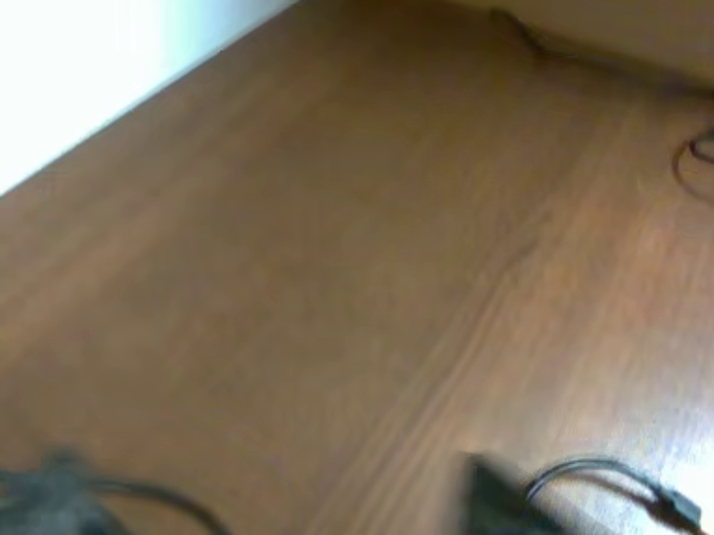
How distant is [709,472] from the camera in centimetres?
42.7

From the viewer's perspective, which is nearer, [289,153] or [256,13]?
[289,153]

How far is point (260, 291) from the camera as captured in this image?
478 mm

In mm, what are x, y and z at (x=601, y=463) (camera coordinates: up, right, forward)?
(-129, 158, 418)

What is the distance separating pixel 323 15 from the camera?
2.674 feet

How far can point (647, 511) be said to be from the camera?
400mm

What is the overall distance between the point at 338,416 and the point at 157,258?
20.1cm

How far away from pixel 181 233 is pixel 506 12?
60.3cm

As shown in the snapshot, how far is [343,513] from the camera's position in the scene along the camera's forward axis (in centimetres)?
36.9

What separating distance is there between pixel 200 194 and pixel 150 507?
0.29 meters

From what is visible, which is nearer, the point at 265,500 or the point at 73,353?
the point at 265,500

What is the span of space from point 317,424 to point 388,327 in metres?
0.10

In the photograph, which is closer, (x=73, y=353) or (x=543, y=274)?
(x=73, y=353)

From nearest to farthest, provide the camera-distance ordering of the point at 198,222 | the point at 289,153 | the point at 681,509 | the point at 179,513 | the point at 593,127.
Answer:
1. the point at 179,513
2. the point at 681,509
3. the point at 198,222
4. the point at 289,153
5. the point at 593,127

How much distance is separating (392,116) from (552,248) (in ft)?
0.75

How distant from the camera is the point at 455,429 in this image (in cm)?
42.0

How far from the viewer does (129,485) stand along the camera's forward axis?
0.36m

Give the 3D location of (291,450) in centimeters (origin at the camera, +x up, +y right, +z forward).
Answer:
(-11.9, -4.3, 39.1)

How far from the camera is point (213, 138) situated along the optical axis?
1.976ft

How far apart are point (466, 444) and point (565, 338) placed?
13.0 cm

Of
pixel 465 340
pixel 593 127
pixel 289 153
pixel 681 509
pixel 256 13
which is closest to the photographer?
pixel 681 509

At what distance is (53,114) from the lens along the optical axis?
1.733 ft

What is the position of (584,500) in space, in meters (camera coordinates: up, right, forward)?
(-0.030, 0.029, 0.081)
